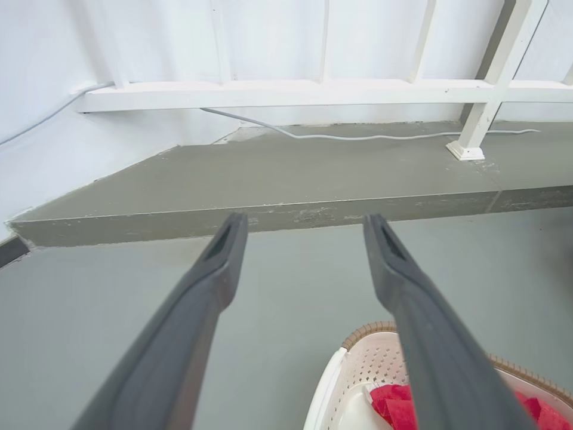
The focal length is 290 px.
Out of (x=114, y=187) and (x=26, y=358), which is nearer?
(x=26, y=358)

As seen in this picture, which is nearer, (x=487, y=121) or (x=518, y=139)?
(x=487, y=121)

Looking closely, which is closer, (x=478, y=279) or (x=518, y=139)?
(x=478, y=279)

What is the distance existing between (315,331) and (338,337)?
0.124ft

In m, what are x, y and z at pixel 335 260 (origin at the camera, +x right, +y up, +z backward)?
(0.096, -0.090, -0.580)

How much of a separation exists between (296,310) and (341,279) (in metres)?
0.10

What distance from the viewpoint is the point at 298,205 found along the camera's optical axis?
0.60 metres

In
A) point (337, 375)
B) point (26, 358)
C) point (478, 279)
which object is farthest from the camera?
point (478, 279)

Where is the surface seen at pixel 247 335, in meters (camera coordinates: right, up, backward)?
(-0.063, -0.194, -0.478)

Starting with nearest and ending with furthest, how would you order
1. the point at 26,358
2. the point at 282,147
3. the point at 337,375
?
1. the point at 337,375
2. the point at 26,358
3. the point at 282,147

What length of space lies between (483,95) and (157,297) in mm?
777

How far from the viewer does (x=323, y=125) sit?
2.826ft

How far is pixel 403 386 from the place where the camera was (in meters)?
0.38

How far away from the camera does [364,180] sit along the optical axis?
65.2 cm

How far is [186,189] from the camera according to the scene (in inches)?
24.39

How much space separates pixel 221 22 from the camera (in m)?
0.48

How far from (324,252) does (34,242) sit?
585mm

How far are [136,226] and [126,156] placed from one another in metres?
0.19

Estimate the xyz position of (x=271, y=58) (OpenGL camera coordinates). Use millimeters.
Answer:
(-39, 411, -753)

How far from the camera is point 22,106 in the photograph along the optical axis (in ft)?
1.54

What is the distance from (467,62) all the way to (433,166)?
40.4 centimetres

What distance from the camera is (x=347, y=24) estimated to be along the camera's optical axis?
71.1cm

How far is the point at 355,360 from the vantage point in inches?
13.93
